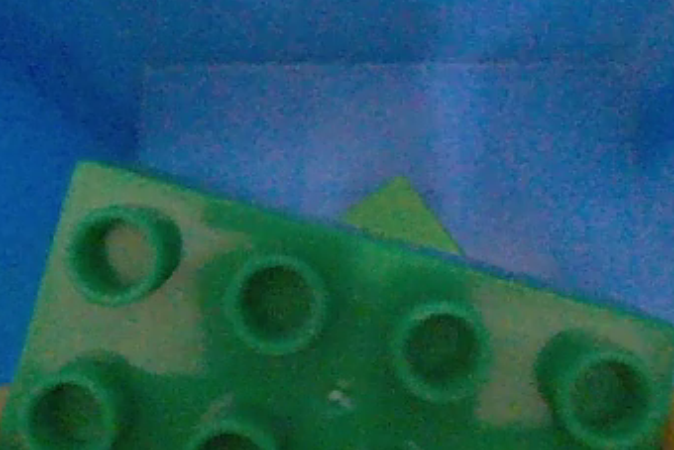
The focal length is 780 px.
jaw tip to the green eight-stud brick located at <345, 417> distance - 0.02 m
